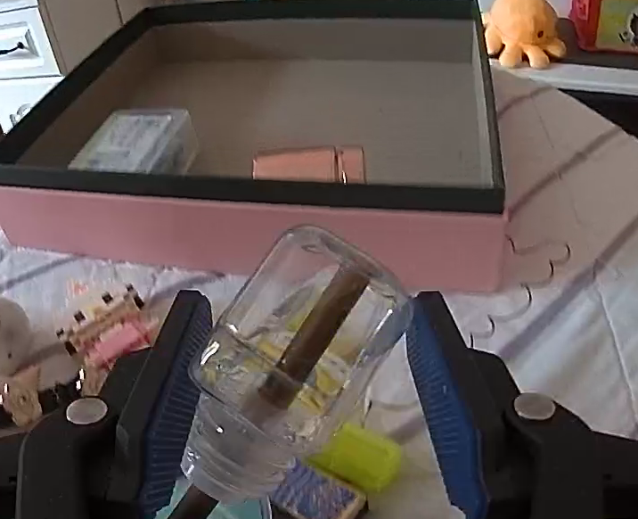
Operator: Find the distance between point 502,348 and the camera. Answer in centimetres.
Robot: 22.3 centimetres
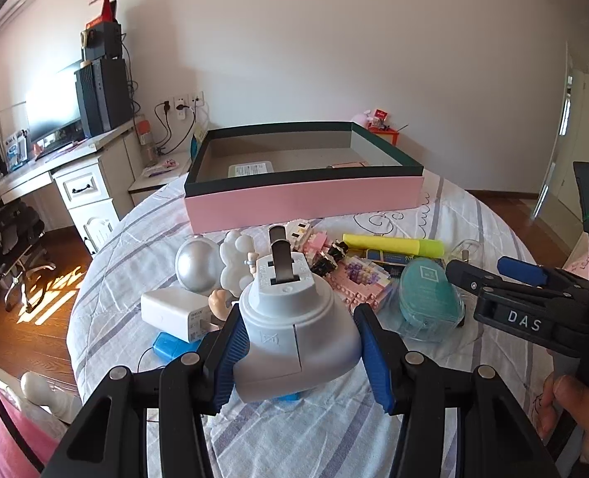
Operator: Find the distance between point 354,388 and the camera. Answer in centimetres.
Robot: 13.6 centimetres
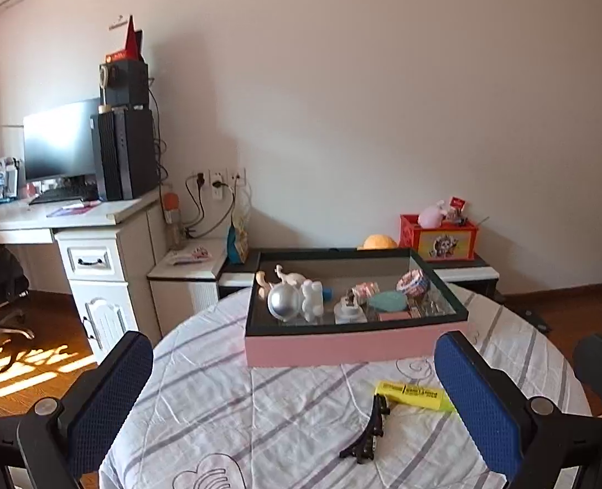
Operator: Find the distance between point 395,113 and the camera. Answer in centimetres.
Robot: 144.9 centimetres
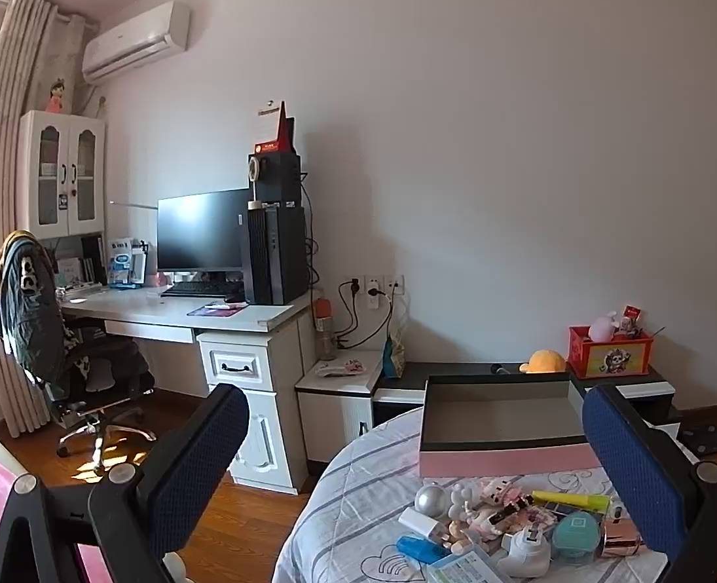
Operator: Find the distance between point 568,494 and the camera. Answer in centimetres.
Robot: 40.7 centimetres
